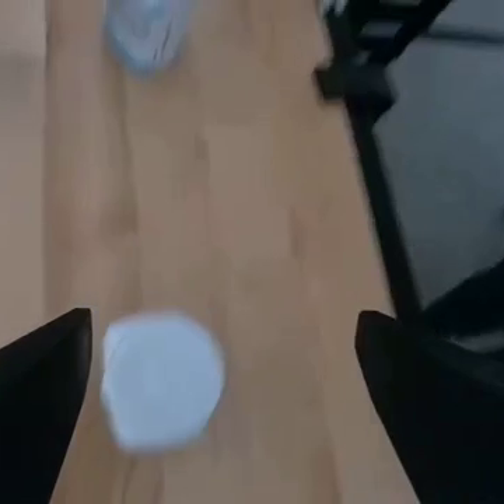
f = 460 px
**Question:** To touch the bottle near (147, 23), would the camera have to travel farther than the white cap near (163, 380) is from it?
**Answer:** Yes

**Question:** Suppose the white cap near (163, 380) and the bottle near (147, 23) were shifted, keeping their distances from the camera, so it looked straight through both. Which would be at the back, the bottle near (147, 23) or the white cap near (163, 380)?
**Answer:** The bottle

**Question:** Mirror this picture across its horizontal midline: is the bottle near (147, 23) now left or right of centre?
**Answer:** Left

